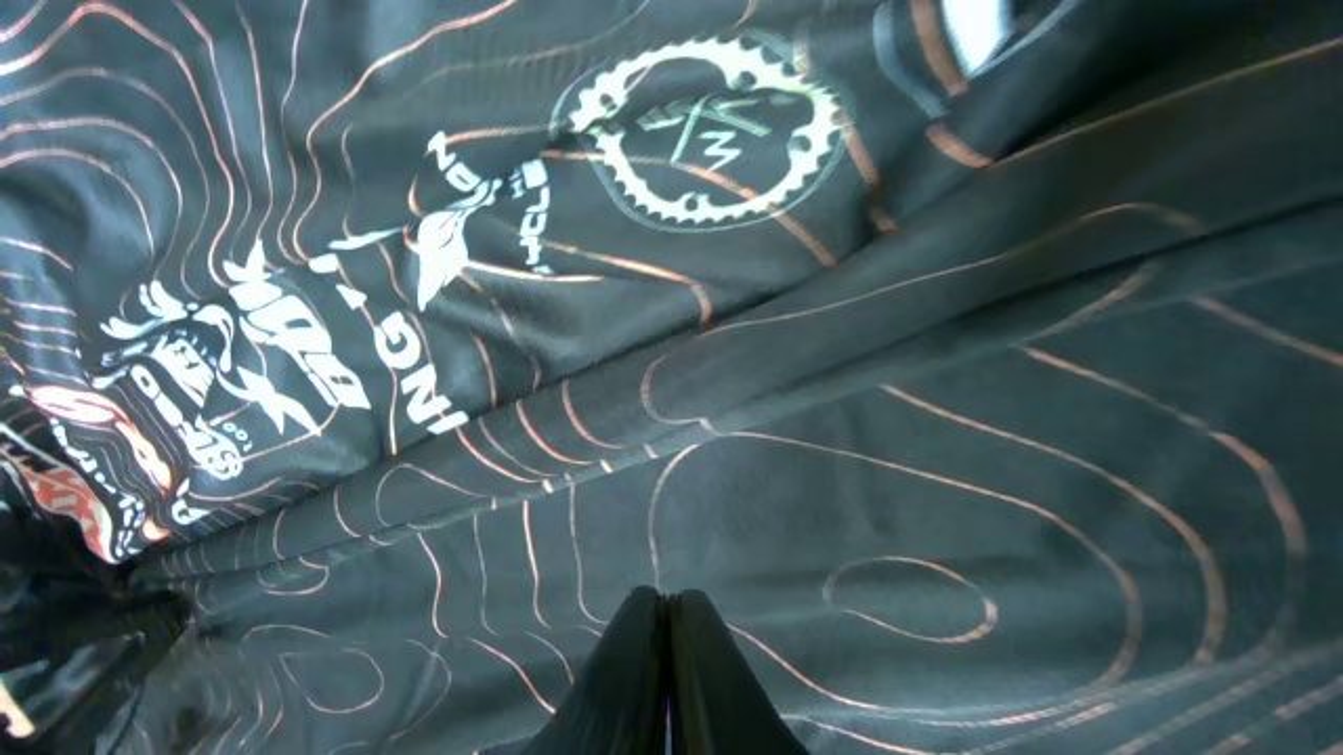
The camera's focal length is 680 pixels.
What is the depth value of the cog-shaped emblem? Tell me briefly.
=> Close to 10.1 centimetres.
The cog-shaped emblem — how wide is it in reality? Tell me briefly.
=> I'd put it at 3.6 centimetres.
